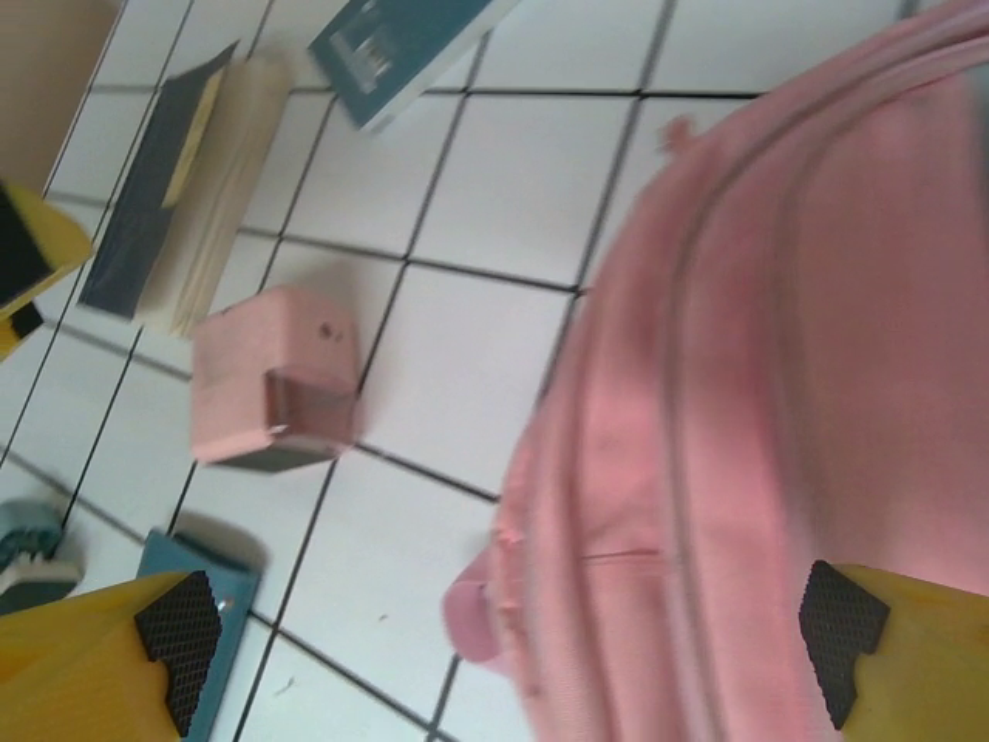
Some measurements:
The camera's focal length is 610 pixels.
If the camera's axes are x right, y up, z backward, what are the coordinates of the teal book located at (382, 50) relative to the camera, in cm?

(-6.5, 18.9, -35.1)

